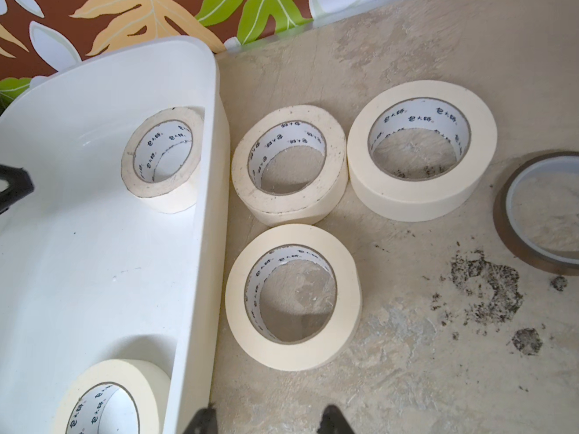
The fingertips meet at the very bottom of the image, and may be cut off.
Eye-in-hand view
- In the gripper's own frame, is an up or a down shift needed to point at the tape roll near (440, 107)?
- up
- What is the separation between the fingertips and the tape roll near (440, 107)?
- ~29.3 centimetres
